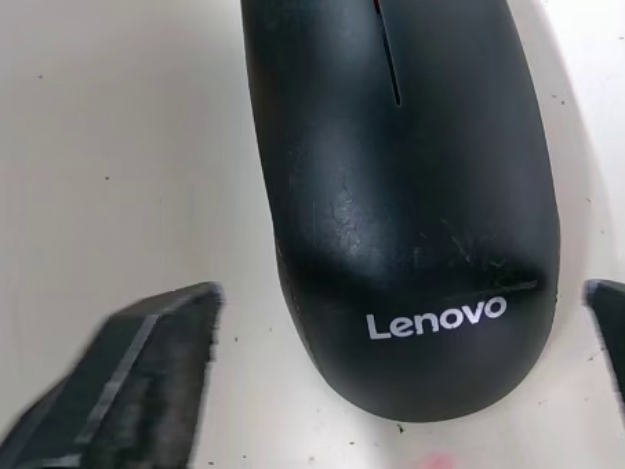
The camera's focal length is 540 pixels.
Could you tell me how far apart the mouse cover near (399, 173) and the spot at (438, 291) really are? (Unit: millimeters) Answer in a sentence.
The real-world distance between the mouse cover near (399, 173) and the spot at (438, 291) is approximately 24 mm.
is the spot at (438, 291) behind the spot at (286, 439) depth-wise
no
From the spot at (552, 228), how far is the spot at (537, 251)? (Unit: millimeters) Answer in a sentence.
distance from the spot at (552, 228) to the spot at (537, 251) is roughly 8 mm
